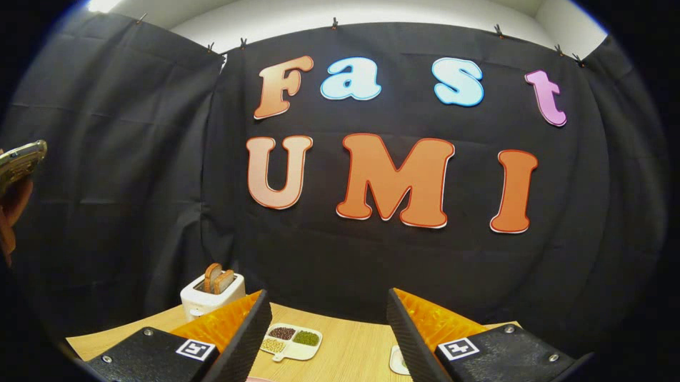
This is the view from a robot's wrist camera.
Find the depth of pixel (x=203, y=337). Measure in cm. 7.7 centimeters
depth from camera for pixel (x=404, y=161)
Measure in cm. 73.2 centimeters
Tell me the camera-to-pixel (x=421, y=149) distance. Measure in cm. 71.4 centimeters
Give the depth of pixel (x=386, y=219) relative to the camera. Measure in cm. 74.6 centimeters
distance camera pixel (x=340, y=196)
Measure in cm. 79.8 centimeters
